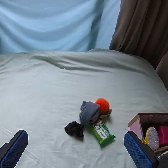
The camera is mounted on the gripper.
### Out of the open cardboard box at (133,122) and the bed at (20,96), which is closer in?
The open cardboard box

### What is the depth value of the glittery round pouch at (152,138)? No need to be exact. Write numbers in words.
Thirty-nine centimetres

### For my lab report, what is the width of the black scrunchie at (74,129)? No need to be exact. Write numbers in words.
Seven centimetres

